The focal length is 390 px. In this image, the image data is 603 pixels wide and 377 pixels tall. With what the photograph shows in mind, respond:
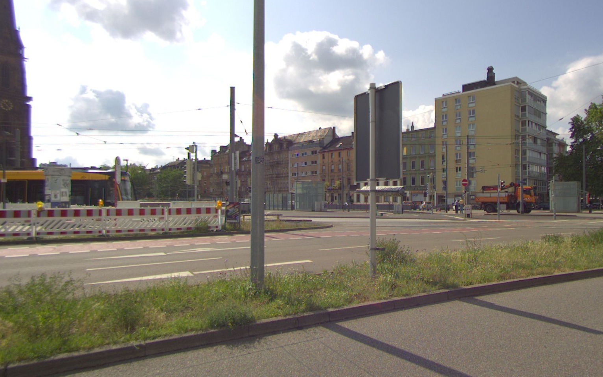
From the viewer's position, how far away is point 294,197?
5678cm

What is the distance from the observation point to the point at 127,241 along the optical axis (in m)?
13.0

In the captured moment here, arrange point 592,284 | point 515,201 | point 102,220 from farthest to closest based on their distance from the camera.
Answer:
point 515,201
point 102,220
point 592,284

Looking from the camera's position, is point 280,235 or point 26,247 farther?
point 280,235

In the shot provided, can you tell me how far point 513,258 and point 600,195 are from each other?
3286 inches

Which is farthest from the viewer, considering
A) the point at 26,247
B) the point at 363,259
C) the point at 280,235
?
the point at 280,235

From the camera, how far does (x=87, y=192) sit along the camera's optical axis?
79.6 feet

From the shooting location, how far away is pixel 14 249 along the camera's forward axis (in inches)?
443

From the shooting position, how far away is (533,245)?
9.93 metres

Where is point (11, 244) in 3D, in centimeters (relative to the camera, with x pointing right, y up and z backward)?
(-890, -165, -1244)

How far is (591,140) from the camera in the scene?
66.2 meters

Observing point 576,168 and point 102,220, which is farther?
point 576,168

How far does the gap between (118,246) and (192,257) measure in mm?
3274

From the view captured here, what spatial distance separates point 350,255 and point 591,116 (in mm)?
76108

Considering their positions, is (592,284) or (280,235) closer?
(592,284)

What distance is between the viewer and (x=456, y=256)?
7982 mm

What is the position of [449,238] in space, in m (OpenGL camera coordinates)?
(5.46, -1.79, -13.98)

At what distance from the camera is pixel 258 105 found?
18.9 ft

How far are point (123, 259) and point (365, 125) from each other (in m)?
6.52

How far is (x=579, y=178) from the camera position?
65.6 m

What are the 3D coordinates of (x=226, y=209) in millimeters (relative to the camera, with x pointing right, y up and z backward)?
(-3257, -897, -17189)

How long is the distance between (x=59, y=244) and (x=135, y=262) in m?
4.81

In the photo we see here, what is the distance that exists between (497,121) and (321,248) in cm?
7179
